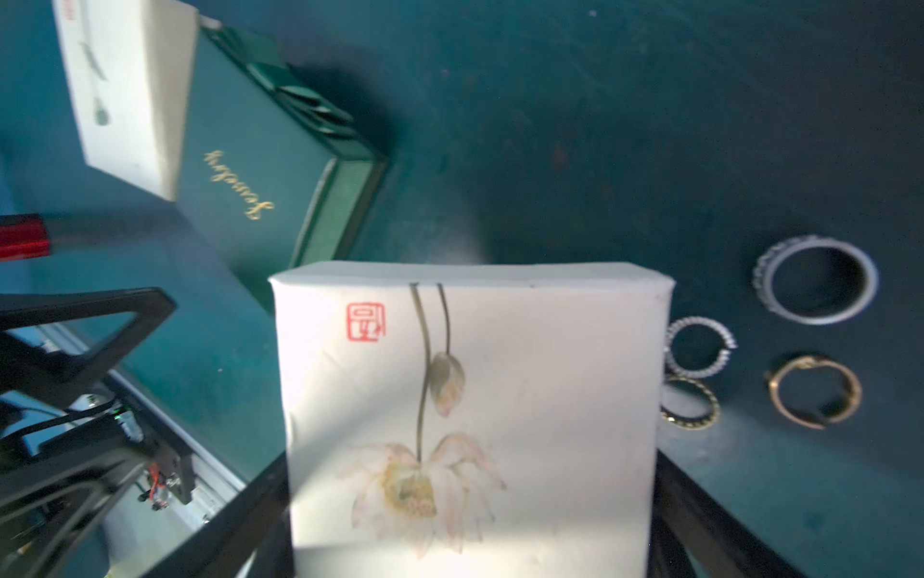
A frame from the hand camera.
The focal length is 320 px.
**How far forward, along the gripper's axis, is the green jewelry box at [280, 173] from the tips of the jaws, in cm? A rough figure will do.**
7 centimetres

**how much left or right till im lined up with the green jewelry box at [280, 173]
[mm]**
Left 76 millimetres

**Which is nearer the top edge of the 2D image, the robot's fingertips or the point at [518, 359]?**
The point at [518, 359]

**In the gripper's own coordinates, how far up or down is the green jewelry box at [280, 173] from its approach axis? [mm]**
Up 66 millimetres

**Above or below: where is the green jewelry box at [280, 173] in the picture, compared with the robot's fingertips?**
Above

